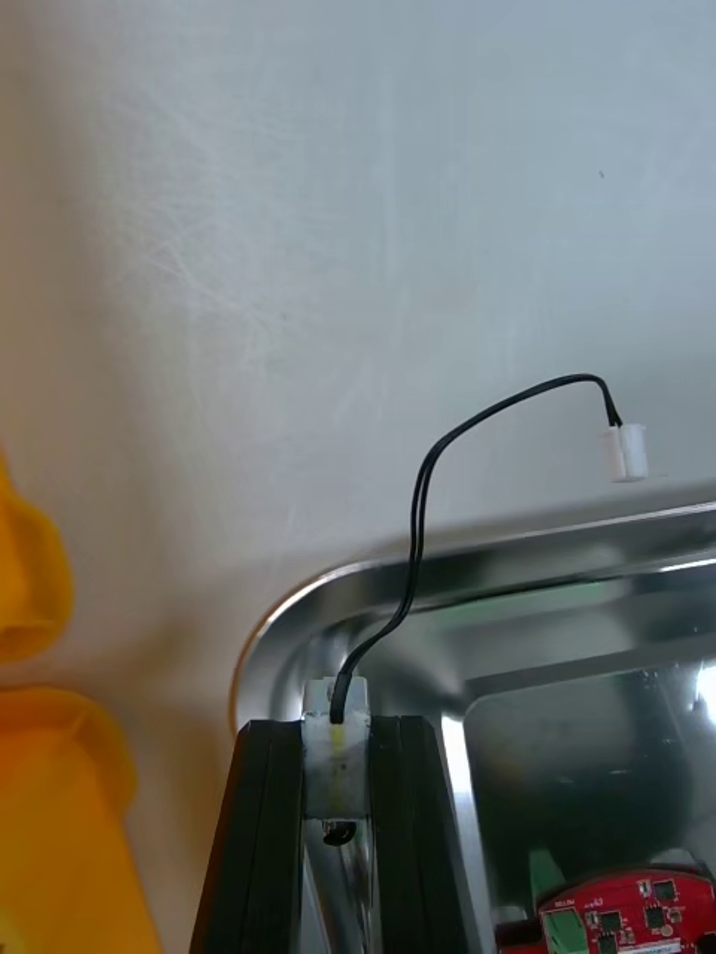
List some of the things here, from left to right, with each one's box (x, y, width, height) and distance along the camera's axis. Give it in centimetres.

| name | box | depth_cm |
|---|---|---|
| yellow plastic object | [0, 687, 161, 267] | 13.0 |
| metal tray | [233, 504, 483, 450] | 16.9 |

